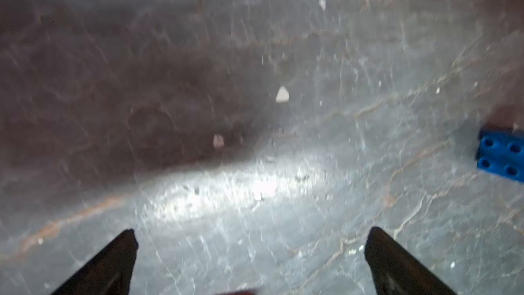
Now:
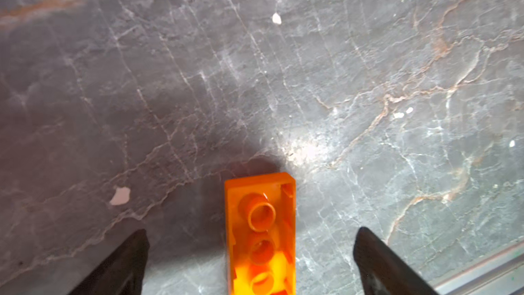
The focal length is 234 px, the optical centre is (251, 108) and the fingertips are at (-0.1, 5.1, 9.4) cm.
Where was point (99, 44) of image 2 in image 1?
[133, 226]
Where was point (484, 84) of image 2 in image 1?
[427, 222]
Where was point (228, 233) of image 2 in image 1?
out of view
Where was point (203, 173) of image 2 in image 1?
out of view
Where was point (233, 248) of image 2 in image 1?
out of view
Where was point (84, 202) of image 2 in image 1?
out of view
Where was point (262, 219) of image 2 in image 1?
out of view
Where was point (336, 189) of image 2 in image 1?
out of view
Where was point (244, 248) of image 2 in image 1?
out of view
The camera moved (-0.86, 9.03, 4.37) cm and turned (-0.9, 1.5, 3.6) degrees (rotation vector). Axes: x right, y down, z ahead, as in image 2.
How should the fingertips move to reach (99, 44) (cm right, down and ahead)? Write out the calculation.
Same point in image 1: (133, 226)
Lens distortion: small, but non-square pixels can throw off triangulation
Depth by eye: about 9.2 cm
Right of the camera: about -6.0 cm
Down from the camera: about -2.3 cm
Offset = (right, down, depth) - fingertips = (-6.0, -2.3, 9.2) - (-0.1, 5.1, 9.4) = (-5.9, -7.4, -0.2) cm
Between the fingers? no
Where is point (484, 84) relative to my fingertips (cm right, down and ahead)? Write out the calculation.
Same point in image 1: (427, 222)
Lens distortion: small, but non-square pixels can throw off triangulation
Depth by eye: about 15.3 cm
Right of the camera = (x - centre x) * depth / focal length = (484 - 251) * 15.3 / 234 = 15.2 cm
Down from the camera = (y - centre y) * depth / focal length = (84 - 108) * 15.3 / 234 = -1.6 cm
Offset = (right, down, depth) - fingertips = (15.2, -1.6, 15.3) - (-0.1, 5.1, 9.4) = (15.3, -6.7, 5.9) cm
Between the fingers? no
